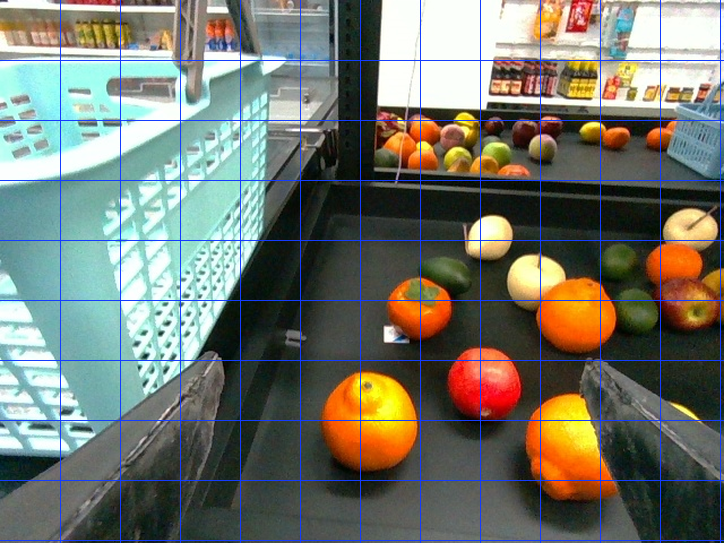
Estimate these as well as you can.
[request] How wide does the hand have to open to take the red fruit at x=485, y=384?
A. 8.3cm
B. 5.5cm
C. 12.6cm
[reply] A.
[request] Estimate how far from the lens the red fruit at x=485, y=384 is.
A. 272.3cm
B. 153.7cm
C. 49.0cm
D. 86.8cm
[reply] C.
